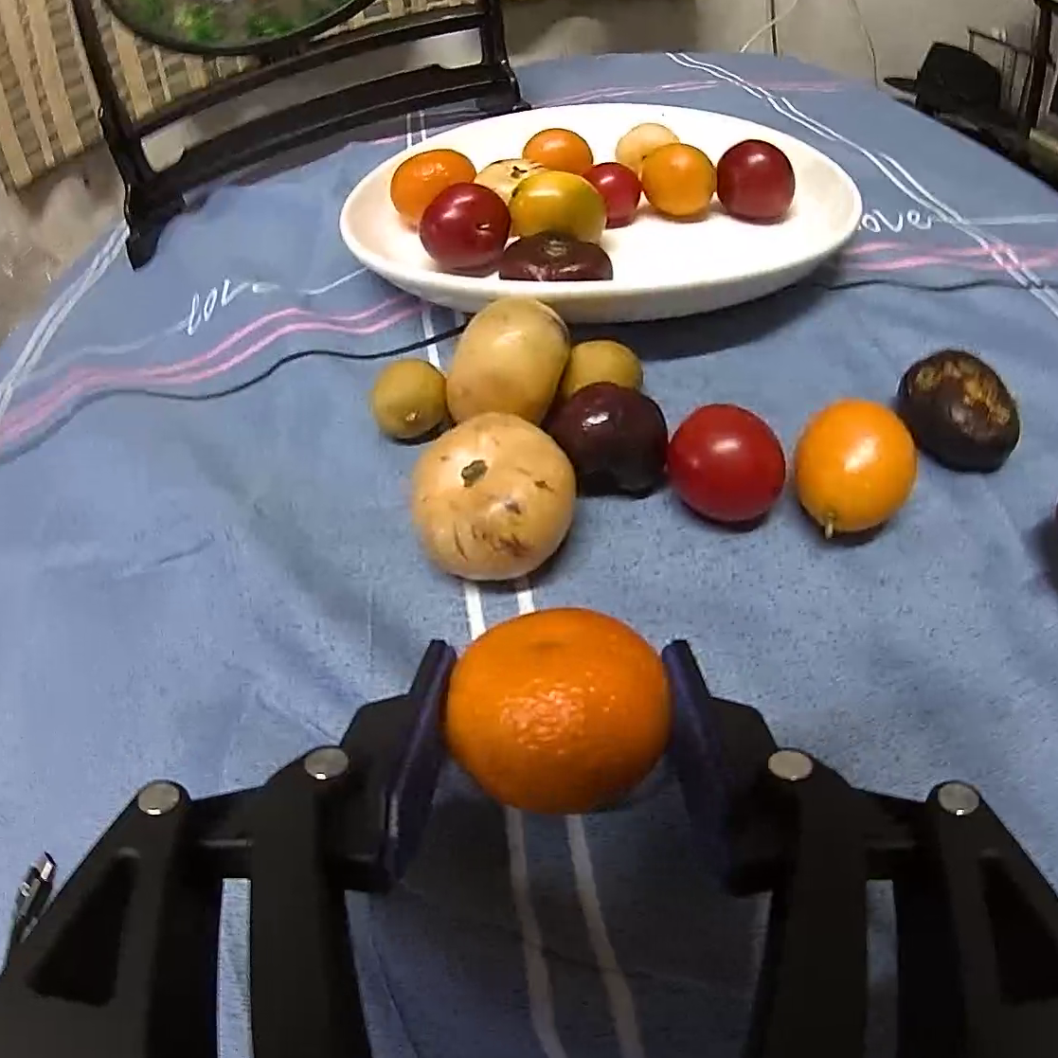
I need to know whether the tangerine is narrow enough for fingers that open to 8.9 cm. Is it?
Yes
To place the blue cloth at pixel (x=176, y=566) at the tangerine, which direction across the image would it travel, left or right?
Right
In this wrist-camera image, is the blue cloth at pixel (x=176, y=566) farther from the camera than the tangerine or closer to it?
Farther
